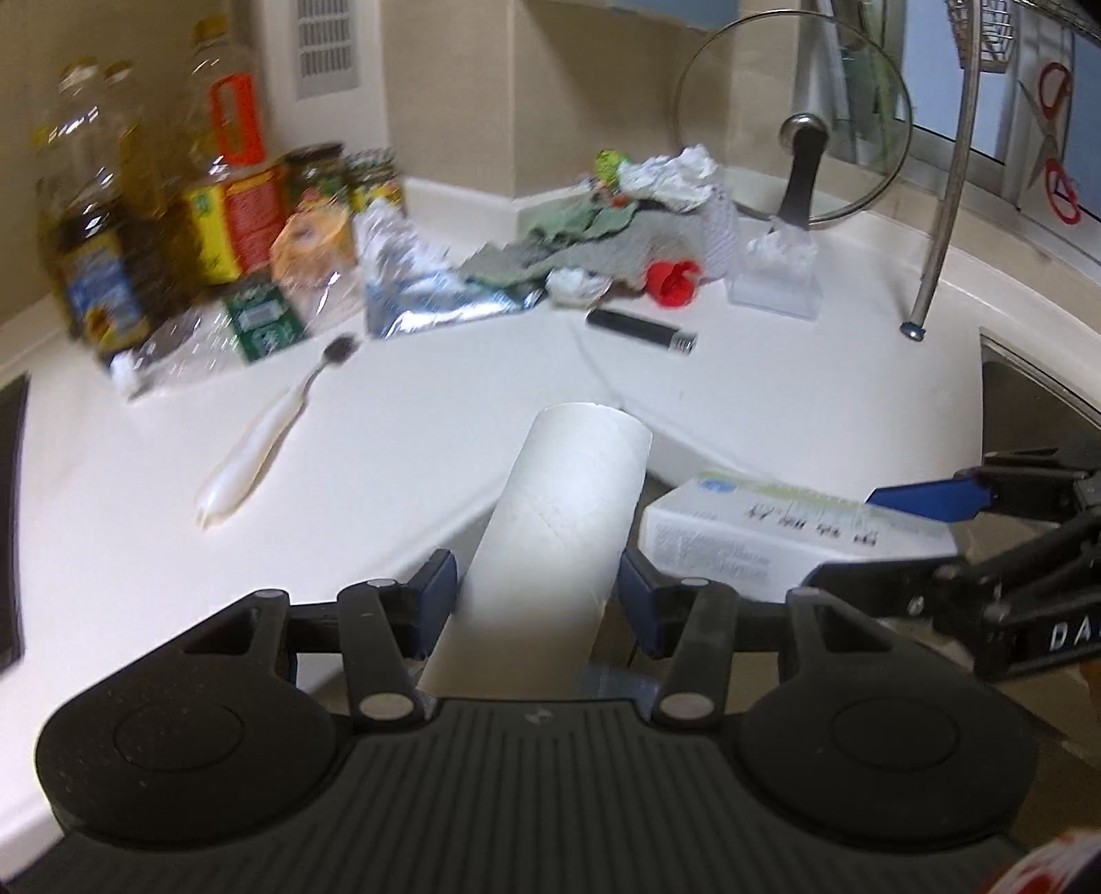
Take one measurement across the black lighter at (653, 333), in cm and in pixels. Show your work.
True size ≈ 8.4 cm
Edges: (588, 313), (695, 346)
Size in the image = √((695 − 588)² + (346 − 313)²) = 112 px
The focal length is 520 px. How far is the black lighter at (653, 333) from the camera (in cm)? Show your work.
Depth = focal length × true size / size in the image = 520 × 8.4 / 112 = 39.0 cm
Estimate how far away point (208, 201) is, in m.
0.373
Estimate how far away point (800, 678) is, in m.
0.061
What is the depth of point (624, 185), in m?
0.378
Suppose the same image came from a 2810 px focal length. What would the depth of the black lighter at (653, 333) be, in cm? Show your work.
Depth = focal length × true size / size in the image = 2810 × 8.4 / 112 = 210.8 cm
